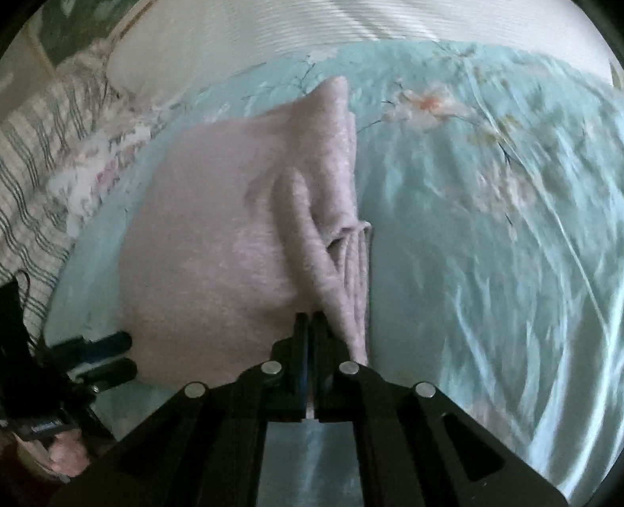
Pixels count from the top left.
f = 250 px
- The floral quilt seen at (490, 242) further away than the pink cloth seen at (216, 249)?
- No
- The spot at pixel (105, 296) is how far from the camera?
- 23.2 cm
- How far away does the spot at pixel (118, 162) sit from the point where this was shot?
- 46.7 cm
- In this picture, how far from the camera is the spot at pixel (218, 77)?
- 46.0 cm
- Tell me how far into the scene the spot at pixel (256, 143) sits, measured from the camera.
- 20.3 cm
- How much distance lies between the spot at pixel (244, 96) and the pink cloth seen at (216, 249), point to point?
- 38.0 cm
